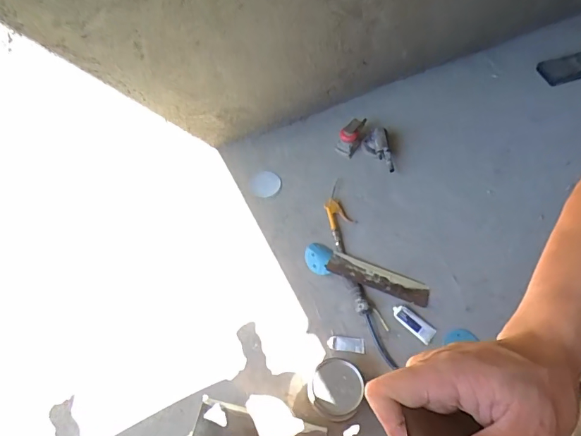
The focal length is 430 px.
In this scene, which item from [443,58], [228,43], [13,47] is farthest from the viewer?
[443,58]

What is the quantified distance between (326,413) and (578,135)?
4.827ft

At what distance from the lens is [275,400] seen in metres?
1.057

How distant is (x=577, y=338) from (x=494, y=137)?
61.75 inches

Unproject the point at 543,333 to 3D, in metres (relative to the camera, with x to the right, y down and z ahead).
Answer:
(0.158, 0.072, 0.270)

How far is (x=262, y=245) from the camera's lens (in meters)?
1.455

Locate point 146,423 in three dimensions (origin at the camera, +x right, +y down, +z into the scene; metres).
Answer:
(-0.393, 0.561, 1.167)

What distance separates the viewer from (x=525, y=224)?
4.907 feet

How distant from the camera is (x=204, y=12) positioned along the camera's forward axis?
3.738 ft

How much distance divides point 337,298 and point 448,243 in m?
0.447

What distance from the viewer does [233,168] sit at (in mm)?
1525

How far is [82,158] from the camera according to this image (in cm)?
127.1

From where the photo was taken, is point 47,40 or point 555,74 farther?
point 555,74

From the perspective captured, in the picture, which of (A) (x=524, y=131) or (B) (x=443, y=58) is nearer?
(A) (x=524, y=131)

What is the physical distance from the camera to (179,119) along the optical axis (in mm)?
1389

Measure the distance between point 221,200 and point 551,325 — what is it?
128.0 cm

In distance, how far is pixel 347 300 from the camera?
4.348ft

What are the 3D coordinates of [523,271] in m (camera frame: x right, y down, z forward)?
(0.742, 0.172, 1.381)

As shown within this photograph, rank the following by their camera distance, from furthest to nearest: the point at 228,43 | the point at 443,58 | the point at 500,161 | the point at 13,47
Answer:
the point at 443,58
the point at 500,161
the point at 228,43
the point at 13,47

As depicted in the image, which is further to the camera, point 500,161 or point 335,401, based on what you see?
point 500,161

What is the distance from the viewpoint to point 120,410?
3.869 feet

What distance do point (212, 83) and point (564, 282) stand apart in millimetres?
1229

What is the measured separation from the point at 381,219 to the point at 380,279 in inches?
9.81
